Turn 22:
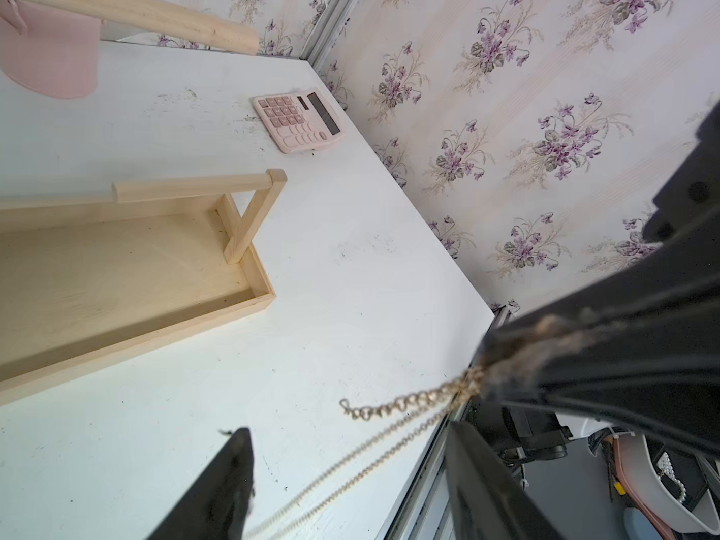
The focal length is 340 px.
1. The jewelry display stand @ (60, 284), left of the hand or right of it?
Left
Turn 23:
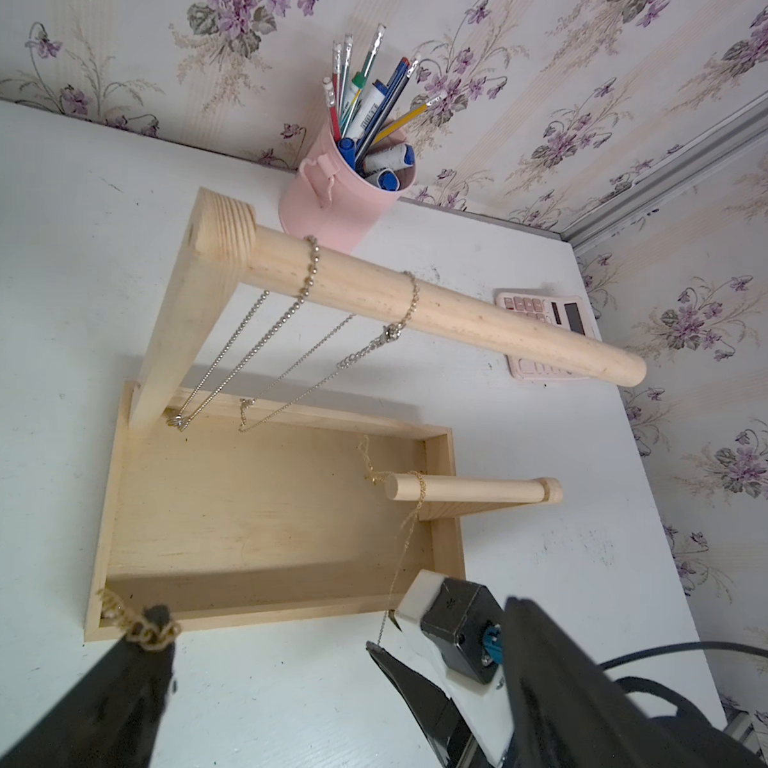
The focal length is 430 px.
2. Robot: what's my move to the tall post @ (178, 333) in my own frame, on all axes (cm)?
6.2 cm to the left, then 3.0 cm up, then 8.8 cm forward
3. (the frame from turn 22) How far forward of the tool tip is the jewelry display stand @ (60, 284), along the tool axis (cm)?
~20.6 cm
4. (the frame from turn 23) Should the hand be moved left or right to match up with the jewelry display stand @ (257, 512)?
Left
